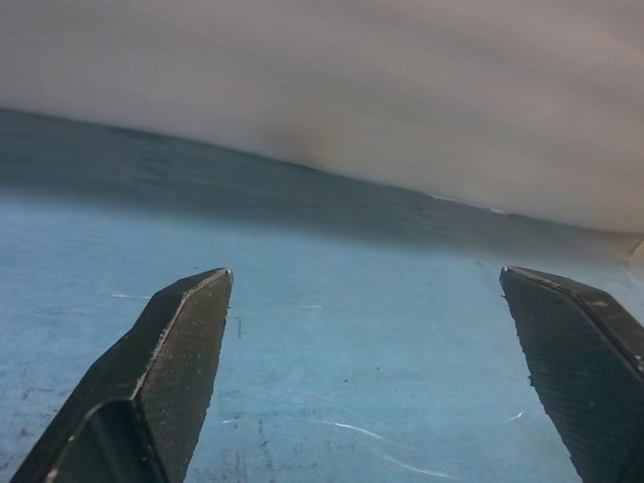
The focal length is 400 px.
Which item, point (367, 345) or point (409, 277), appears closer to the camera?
point (367, 345)

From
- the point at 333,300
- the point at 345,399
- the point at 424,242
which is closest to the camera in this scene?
the point at 345,399

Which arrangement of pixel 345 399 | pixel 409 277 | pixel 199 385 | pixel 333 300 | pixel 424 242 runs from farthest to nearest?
pixel 424 242
pixel 409 277
pixel 333 300
pixel 345 399
pixel 199 385

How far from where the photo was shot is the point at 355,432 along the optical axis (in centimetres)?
17.9

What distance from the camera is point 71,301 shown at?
19.7 centimetres

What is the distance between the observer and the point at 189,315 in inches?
3.09

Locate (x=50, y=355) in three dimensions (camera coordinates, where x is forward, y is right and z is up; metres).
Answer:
(0.167, -0.119, -0.047)

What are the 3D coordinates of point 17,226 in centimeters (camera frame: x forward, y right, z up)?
(23.5, -18.8, 1.2)

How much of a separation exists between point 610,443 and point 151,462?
7.7cm

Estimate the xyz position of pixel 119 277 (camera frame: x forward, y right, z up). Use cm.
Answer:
(22.3, -11.8, -1.8)

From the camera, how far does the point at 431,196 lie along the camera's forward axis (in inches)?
21.76

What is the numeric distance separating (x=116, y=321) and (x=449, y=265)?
286 mm

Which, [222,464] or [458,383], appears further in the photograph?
[458,383]

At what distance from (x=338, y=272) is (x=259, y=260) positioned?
0.201ft

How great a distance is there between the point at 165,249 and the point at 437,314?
0.646ft

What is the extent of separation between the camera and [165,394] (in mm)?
67

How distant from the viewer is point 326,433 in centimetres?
17.4

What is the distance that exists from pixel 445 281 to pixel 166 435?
304 mm

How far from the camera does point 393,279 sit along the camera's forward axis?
318 mm

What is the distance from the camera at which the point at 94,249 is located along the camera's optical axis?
23.9 centimetres

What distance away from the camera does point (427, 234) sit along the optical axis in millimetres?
425

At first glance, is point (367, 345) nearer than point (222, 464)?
No

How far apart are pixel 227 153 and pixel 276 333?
0.965 ft
